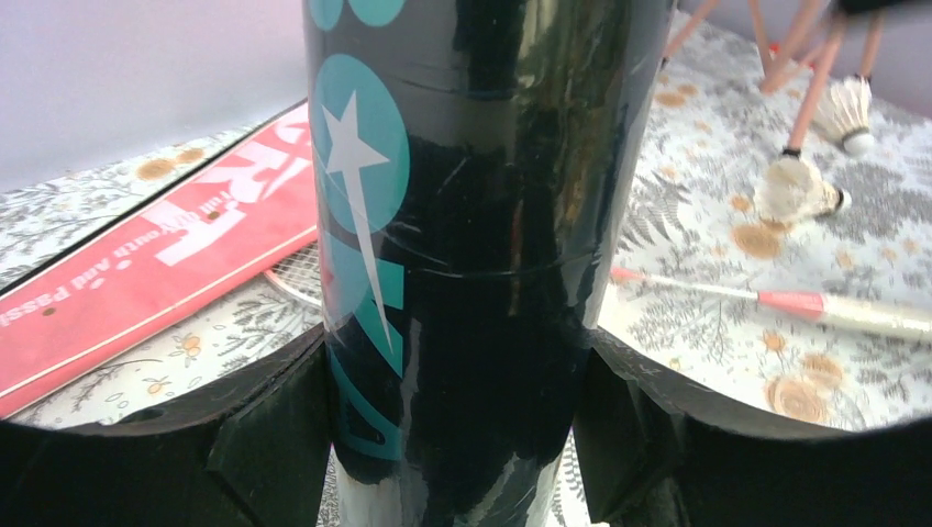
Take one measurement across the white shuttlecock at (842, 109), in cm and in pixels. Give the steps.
Actual size: about 8.1 cm
Opposite edges: (840, 82), (845, 151)
Apparent size = sqrt((845 - 840)^2 + (151 - 82)^2) = 69 px
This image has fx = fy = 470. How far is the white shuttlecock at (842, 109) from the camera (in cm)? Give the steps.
Depth = focal length * actual size / apparent size = 470 * 8.1 / 69 = 55.2 cm
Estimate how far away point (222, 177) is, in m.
0.491
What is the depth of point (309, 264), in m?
0.435
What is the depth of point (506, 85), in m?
0.071
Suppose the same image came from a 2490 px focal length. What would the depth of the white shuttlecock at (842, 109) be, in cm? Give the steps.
Depth = focal length * actual size / apparent size = 2490 * 8.1 / 69 = 292.3 cm
